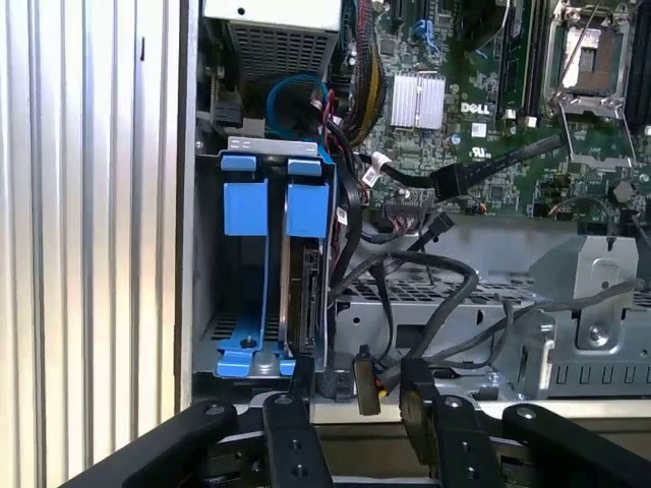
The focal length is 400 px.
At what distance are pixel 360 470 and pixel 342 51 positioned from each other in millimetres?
287

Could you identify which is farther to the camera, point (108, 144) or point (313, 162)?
point (108, 144)

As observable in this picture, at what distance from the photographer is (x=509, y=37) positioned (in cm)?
33.2

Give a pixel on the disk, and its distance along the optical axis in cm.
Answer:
[307, 295], 21.4 cm

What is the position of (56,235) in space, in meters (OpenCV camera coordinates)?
(-0.226, -0.011, 0.333)

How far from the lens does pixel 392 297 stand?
29.3 cm

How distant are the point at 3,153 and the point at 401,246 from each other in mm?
337

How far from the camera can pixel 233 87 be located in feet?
0.730

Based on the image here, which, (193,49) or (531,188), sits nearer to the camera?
(193,49)

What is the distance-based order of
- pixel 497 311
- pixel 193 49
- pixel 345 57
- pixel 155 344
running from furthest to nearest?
pixel 155 344
pixel 345 57
pixel 497 311
pixel 193 49

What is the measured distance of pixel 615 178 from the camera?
367 mm

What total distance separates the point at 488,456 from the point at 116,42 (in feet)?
1.253

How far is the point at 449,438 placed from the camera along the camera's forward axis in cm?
9.4

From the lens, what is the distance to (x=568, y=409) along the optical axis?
223 mm

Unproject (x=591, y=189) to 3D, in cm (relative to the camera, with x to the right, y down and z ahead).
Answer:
(24.5, -5.4, 36.8)

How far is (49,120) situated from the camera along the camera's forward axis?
0.324m

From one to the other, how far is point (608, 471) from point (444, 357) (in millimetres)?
188

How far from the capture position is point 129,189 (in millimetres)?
338
